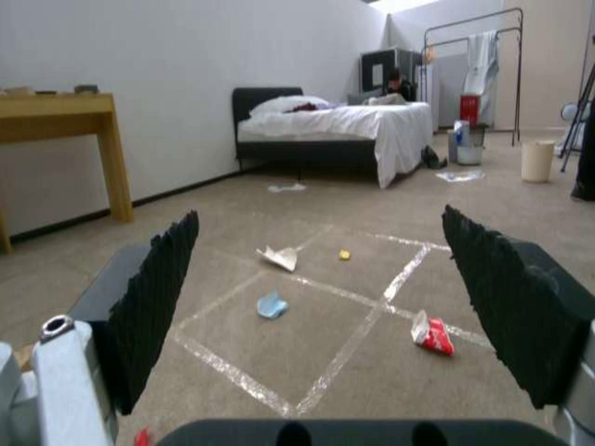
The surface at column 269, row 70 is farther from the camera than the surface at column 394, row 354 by 3.24 m.
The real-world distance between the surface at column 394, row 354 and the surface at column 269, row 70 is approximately 3.81 m.
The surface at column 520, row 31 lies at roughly 4.09 m from the camera.
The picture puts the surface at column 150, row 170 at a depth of 2.96 m.
